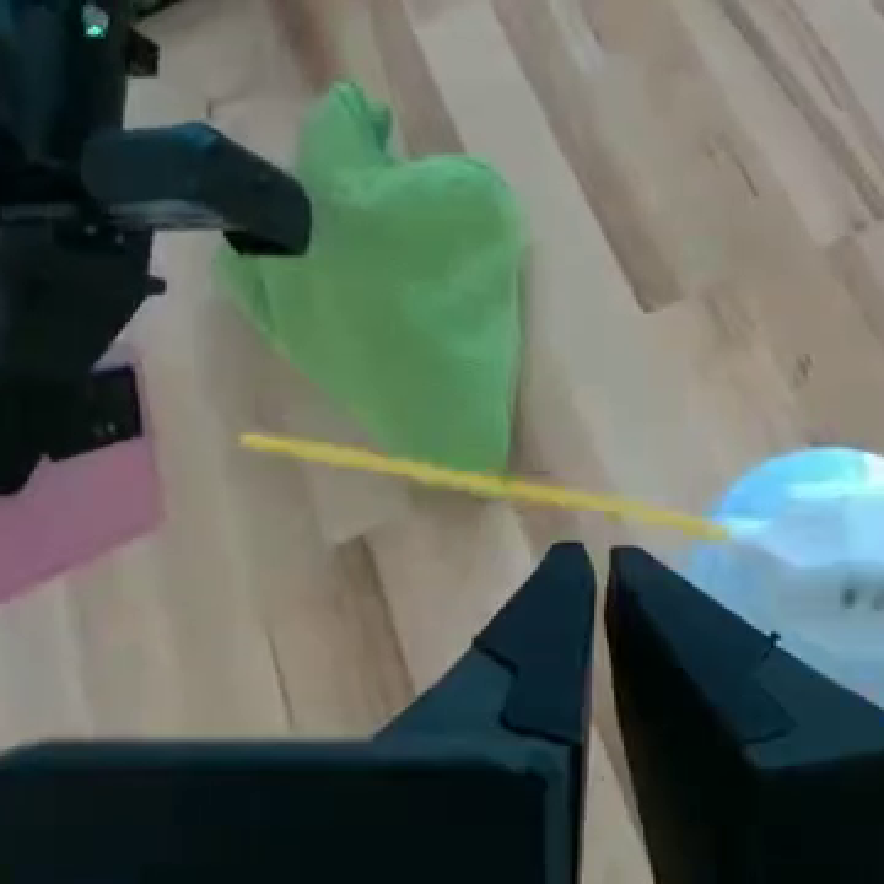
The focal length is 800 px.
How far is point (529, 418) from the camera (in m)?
0.370
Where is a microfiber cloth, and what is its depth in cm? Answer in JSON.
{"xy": [386, 310], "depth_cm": 34.3}
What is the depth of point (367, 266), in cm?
33.4
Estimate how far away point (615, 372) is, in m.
0.369
